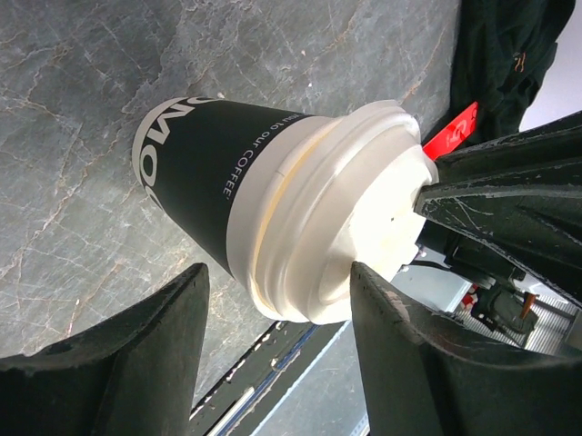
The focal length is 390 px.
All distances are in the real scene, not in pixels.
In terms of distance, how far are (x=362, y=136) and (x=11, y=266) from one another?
0.171 m

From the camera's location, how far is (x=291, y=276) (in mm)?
125

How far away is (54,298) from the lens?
202 millimetres

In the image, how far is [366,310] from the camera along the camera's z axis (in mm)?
117

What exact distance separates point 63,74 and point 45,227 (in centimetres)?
7.2

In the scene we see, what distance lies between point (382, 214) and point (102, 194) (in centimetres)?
14.4

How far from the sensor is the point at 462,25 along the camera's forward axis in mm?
416

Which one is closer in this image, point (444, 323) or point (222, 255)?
point (444, 323)

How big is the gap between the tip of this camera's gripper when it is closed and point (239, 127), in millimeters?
58

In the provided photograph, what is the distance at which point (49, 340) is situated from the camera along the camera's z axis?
0.210 metres

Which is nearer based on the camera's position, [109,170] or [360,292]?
[360,292]

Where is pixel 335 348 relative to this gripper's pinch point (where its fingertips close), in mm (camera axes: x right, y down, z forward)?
(61, 148, 355)

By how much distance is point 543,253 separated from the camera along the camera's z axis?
0.137 metres

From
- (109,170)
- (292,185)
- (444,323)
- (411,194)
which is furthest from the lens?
(109,170)

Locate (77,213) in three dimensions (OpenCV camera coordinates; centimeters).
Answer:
(-10.7, -0.2, 19.4)

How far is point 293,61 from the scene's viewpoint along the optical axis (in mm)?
263

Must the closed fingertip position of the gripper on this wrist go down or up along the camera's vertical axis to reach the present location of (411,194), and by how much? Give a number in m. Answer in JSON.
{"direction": "up", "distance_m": 0.028}

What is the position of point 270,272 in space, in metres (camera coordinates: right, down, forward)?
(-0.007, 0.018, 0.126)

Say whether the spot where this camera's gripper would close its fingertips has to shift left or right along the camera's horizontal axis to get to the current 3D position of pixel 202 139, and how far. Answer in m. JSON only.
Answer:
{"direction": "left", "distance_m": 0.032}

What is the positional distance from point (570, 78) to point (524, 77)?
0.508ft

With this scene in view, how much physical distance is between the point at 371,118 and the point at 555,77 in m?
0.604

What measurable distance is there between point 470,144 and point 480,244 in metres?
0.174

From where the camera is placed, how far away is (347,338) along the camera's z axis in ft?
1.718

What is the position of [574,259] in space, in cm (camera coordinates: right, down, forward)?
(9.5, 1.4, 13.2)

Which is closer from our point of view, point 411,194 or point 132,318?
point 132,318

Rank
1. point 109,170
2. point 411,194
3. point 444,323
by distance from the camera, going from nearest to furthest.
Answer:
point 444,323 → point 411,194 → point 109,170

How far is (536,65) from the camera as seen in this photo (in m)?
0.480
